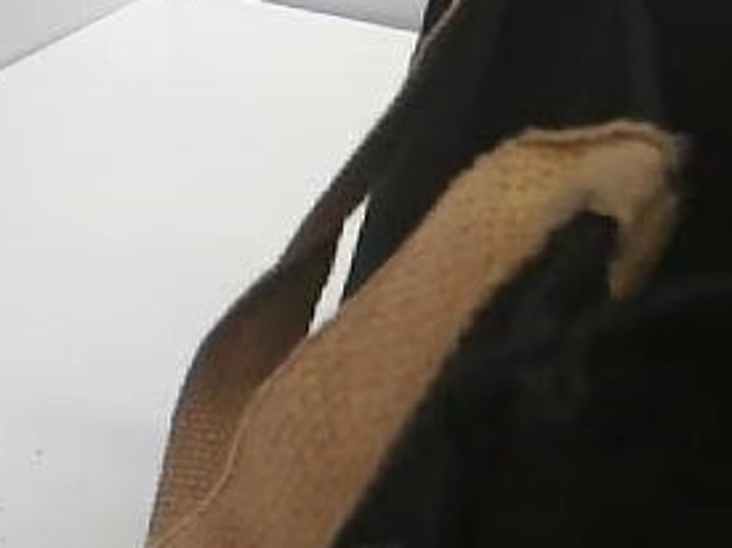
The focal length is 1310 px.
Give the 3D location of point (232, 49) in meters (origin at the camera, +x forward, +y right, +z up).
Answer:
(0.702, -0.070, 0.119)

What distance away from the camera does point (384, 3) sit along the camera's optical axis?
2.452 feet

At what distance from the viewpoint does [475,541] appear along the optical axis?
0.309 feet

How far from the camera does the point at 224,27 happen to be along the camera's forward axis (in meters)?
0.731

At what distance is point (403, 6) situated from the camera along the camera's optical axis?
744mm

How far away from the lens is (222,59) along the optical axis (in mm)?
684

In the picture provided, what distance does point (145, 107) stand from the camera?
24.33 inches

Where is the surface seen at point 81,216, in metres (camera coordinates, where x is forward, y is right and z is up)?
(0.516, -0.110, 0.022)

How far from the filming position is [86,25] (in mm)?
708

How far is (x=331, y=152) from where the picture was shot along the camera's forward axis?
0.587m

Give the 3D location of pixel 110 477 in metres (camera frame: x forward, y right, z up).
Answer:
(0.373, -0.072, -0.058)

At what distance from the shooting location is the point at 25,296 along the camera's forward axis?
1.505 feet
